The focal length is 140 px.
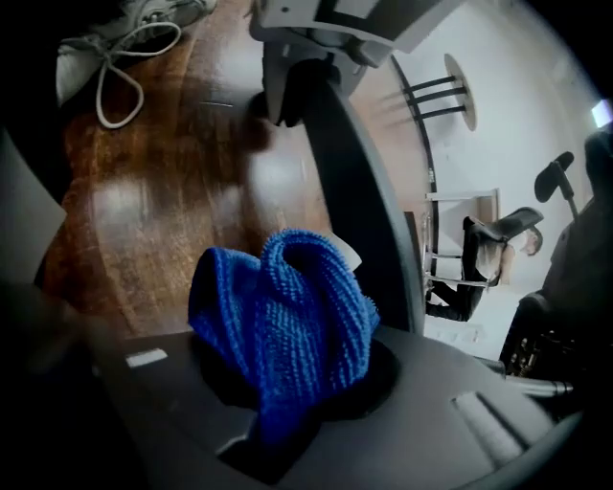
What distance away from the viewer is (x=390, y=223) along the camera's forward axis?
0.253 feet

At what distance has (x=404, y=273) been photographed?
0.076 meters

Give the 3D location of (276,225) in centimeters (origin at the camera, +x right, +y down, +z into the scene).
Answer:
(-3.8, -2.0, 18.7)

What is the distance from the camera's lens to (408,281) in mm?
77

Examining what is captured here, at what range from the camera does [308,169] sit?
0.708 ft

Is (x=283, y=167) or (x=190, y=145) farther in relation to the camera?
(x=283, y=167)

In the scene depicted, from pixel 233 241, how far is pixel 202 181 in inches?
2.91

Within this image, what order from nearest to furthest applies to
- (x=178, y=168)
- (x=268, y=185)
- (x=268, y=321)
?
(x=268, y=321) → (x=178, y=168) → (x=268, y=185)

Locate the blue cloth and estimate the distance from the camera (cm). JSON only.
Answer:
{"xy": [283, 316], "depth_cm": 6.7}

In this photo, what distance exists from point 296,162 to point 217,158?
110mm

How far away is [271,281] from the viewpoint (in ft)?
0.239

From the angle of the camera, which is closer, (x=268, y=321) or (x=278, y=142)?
(x=268, y=321)

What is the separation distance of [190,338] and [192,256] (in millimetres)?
85

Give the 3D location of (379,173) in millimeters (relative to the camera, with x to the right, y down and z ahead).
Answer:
(46, -41, 79)

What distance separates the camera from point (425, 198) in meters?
1.188

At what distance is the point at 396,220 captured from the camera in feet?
0.259

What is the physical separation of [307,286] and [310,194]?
0.173 m

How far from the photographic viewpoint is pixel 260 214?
6.77 inches
